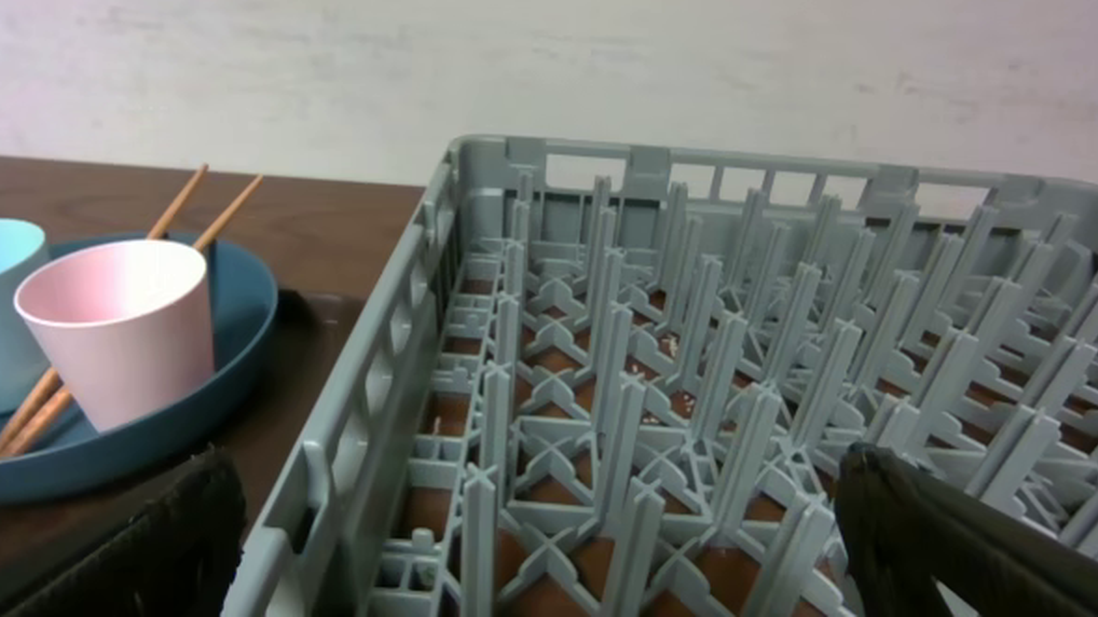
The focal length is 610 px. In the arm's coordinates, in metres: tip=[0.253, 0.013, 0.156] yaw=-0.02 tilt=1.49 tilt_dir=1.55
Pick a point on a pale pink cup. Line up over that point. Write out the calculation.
Pale pink cup: at (110, 302)
Where the gripper would land: below the image
Gap right in the image ≈ -0.209 m
Gap up in the image ≈ 0.190 m
Image right, in the arm's axes = (cos(yaw), sin(yaw)) = (cos(-0.02), sin(-0.02)) = (1.000, -0.020)
Image up, in the arm's axes = (-sin(yaw), cos(yaw)) = (0.020, 1.000)
Move = gap right · image right + gap up · image up = -0.209 · (1.000, -0.020) + 0.190 · (0.020, 1.000) = (-0.205, 0.194) m
Target = tip + move = (0.253, 0.013) + (-0.205, 0.194) = (0.048, 0.207) m
Length of the move = √((-0.205)² + 0.194²) = 0.282 m
Already lined up (within 0.02 m)? 0.282 ≥ 0.02, so no
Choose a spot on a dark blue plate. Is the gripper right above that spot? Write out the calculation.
Dark blue plate: at (77, 459)
Where the gripper would land: below the image
Gap right in the image ≈ -0.184 m
Gap up in the image ≈ 0.113 m
Image right, in the arm's axes = (cos(yaw), sin(yaw)) = (cos(-0.02), sin(-0.02)) = (1.000, -0.020)
Image up, in the arm's axes = (-sin(yaw), cos(yaw)) = (0.020, 1.000)
Move = gap right · image right + gap up · image up = -0.184 · (1.000, -0.020) + 0.113 · (0.020, 1.000) = (-0.182, 0.117) m
Target = tip + move = (0.253, 0.013) + (-0.182, 0.117) = (0.071, 0.130) m
Length of the move = √((-0.182)² + 0.117²) = 0.216 m
Lined up (within 0.02 m)? 0.216 ≥ 0.02, so no
